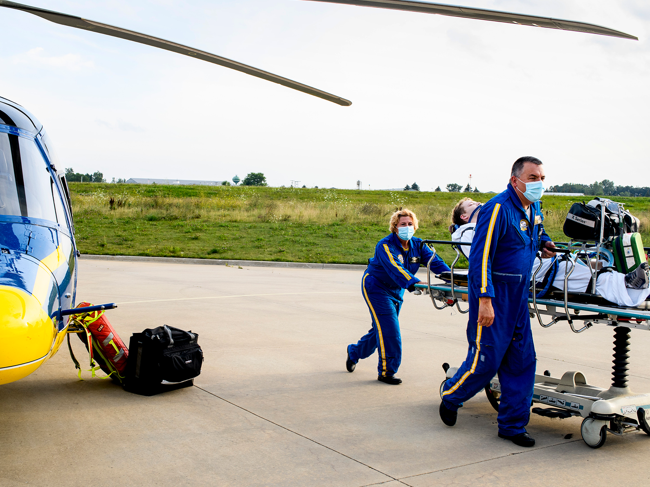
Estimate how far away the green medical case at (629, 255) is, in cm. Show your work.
Endpoints: (623, 233), (632, 270)
True size: about 28.7 cm
Apparent size = sqrt((632 - 623)^2 + (270 - 233)^2) = 38 px
Focal length: about 630 px
Distance = focal length * true size / apparent size = 630 * 28.7 / 38 = 475.8 cm
